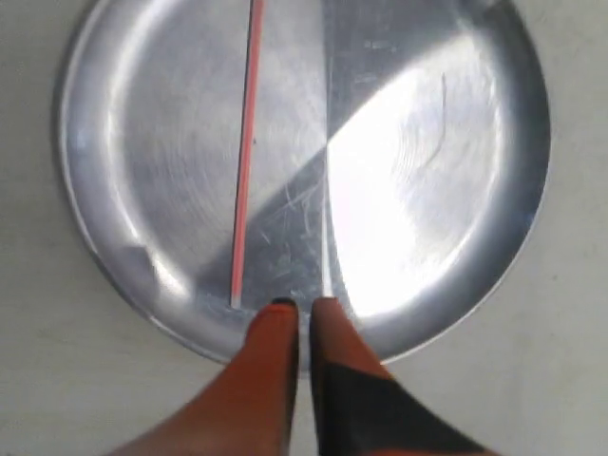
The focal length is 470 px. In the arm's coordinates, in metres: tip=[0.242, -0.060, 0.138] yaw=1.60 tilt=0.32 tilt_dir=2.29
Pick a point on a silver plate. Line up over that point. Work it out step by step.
Silver plate: pixel (402, 144)
Spot straight below the gripper: (249, 235)
Offset right in the picture ≈ 0.080 m
Offset up in the picture ≈ 0.044 m
Picture right, in the arm's axes = (cos(yaw), sin(yaw)) = (cos(1.60), sin(1.60)) = (-0.029, 1.000)
Picture up, in the arm's axes = (-sin(yaw), cos(yaw)) = (-1.000, -0.029)
Move = offset right · picture right + offset up · picture up = 0.080 · (-0.029, 1.000) + 0.044 · (-1.000, -0.029) = (-0.046, 0.079) m
New position = tip + move = (0.242, -0.060) + (-0.046, 0.079) = (0.196, 0.019) m
Length of the move = √((-0.046)² + 0.079²) = 0.091 m
Lined up already (within 0.02 m)? 0.091 ≥ 0.02, so no
